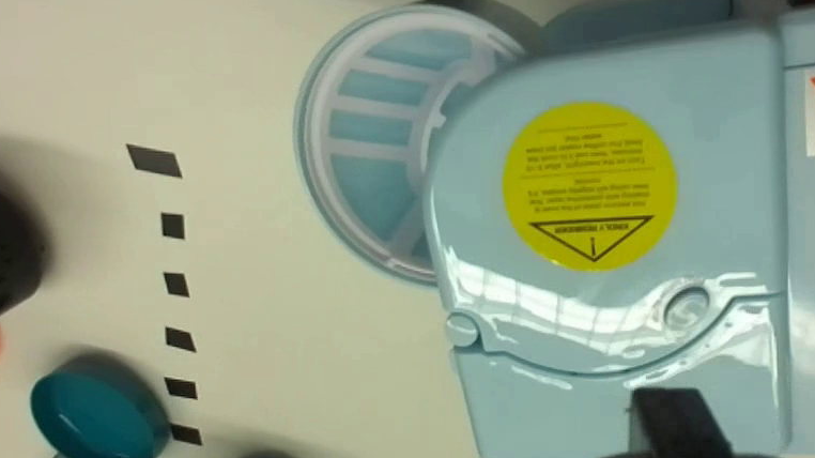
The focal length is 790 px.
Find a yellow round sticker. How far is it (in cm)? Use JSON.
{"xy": [587, 164], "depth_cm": 28.2}
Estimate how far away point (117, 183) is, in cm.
57.2
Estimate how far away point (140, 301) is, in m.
0.623
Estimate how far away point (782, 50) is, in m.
0.255
